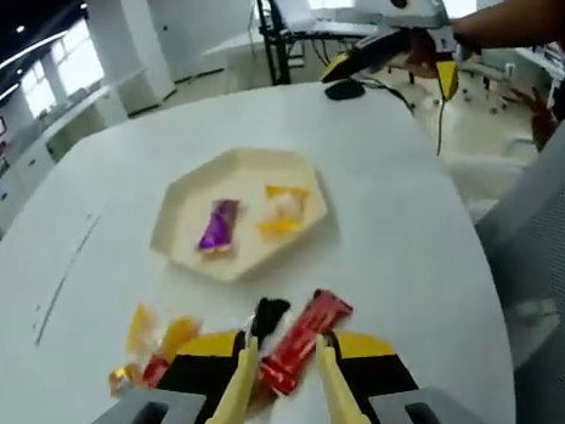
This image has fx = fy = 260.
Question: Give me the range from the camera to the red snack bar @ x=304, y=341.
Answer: 18.1 cm

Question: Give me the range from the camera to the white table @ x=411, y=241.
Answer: 24.4 cm

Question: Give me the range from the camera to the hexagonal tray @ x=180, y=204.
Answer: 33.5 cm

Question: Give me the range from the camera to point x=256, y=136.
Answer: 45.4 cm

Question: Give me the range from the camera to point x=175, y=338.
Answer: 19.2 cm

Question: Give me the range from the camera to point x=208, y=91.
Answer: 333.0 cm

